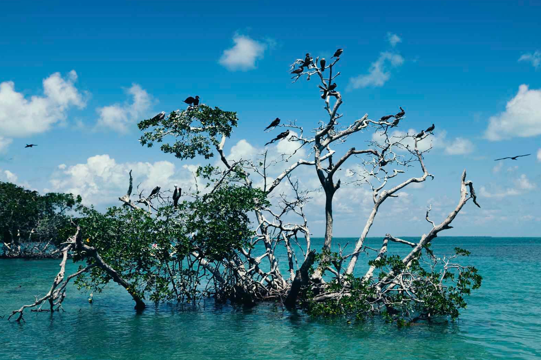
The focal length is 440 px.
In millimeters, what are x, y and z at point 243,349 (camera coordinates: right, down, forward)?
(-755, 4728, 12277)

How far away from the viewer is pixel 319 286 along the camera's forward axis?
16781 mm

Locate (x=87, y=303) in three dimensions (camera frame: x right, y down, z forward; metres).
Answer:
(-8.41, 5.72, 20.28)

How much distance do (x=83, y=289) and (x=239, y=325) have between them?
15.3 m

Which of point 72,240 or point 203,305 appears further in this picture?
point 203,305

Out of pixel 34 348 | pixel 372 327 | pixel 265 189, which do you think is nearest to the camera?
pixel 34 348

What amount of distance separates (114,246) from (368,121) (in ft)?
34.7

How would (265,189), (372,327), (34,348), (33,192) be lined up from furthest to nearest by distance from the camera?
(33,192) → (265,189) → (372,327) → (34,348)

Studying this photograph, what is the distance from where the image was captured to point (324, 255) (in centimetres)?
1575

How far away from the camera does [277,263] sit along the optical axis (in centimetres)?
1856

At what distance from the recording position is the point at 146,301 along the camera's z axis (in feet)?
65.9

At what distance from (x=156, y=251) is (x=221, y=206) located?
2.84 m

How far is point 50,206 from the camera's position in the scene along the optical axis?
52.7 metres

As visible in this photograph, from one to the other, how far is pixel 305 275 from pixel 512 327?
24.4 feet

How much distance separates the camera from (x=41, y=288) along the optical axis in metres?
26.6

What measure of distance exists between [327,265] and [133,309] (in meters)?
8.57

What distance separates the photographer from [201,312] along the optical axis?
57.6 ft

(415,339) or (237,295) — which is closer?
(415,339)

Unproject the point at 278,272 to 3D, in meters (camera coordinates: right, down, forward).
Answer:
(0.33, 3.95, 18.71)

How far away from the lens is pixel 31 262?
155 ft

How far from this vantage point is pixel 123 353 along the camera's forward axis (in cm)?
1181

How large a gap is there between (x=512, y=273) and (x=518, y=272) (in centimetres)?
166

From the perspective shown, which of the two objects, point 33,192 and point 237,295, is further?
point 33,192
